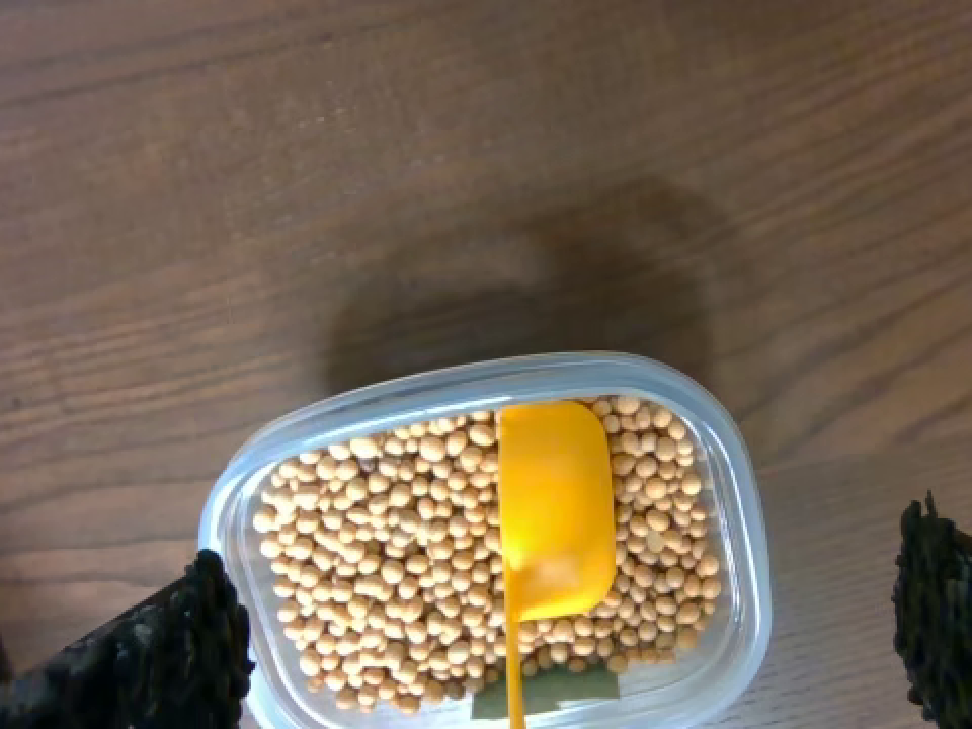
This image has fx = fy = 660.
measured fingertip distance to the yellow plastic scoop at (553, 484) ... 9.0 centimeters.
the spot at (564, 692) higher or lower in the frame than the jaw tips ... Lower.
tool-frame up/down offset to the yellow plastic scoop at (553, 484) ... Down by 3.7 centimeters.
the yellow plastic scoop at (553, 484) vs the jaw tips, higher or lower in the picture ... Higher.
